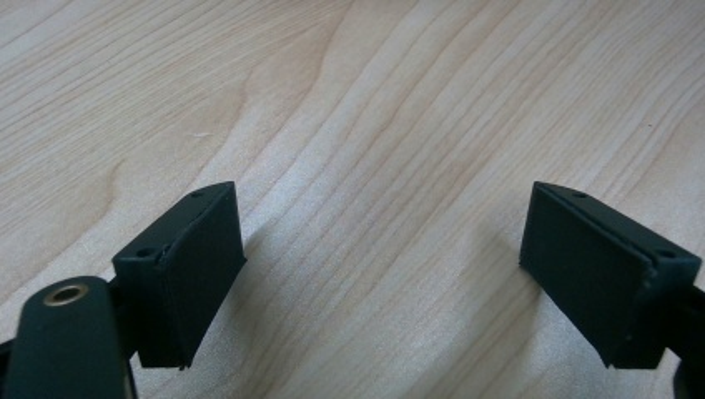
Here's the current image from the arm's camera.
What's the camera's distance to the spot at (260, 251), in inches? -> About 4.1 in from the camera.
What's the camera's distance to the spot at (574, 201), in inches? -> About 3.1 in from the camera.
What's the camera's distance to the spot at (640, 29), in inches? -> About 5.7 in from the camera.
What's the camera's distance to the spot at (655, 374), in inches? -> About 3.2 in from the camera.
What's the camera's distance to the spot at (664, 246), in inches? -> About 2.5 in from the camera.
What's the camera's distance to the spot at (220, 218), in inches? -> About 3.1 in from the camera.
